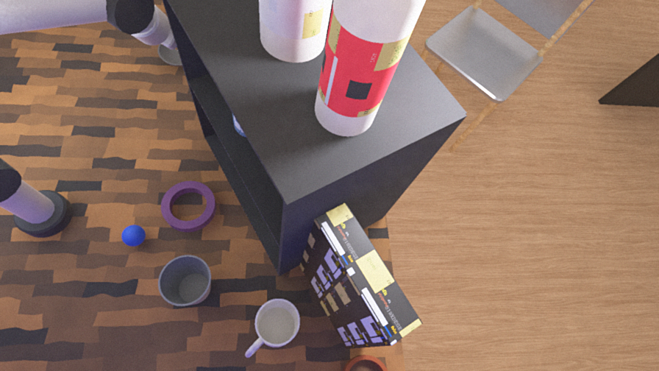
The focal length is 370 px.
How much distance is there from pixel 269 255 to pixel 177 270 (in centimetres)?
18.1

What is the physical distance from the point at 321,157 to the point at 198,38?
0.232 meters

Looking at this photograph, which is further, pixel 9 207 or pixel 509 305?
pixel 509 305

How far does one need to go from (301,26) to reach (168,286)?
0.522 m

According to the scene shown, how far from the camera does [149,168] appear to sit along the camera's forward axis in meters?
0.827

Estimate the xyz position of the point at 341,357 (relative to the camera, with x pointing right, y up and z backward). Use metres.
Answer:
(0.024, -0.339, -0.723)

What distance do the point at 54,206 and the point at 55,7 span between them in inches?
16.69

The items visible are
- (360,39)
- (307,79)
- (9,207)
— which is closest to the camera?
(360,39)

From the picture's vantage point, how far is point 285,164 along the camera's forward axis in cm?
42.2

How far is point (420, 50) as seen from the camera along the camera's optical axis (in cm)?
225.7

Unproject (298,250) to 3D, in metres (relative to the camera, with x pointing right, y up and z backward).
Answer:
(-0.054, -0.115, -0.650)

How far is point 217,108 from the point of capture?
67.5 centimetres

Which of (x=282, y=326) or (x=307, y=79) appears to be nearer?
(x=307, y=79)

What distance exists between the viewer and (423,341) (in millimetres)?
1546

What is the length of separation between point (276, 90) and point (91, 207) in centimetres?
56.0

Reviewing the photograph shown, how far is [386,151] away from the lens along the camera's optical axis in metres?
0.448

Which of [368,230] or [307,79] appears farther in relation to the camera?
[368,230]

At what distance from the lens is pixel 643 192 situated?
6.719ft

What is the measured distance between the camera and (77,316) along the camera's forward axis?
687 mm

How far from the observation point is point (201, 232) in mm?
785

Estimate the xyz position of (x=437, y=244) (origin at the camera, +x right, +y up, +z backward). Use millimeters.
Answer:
(514, -281, -1738)

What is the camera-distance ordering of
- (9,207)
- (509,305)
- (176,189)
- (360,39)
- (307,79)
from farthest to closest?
(509,305)
(176,189)
(9,207)
(307,79)
(360,39)

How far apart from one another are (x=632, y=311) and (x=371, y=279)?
6.314ft
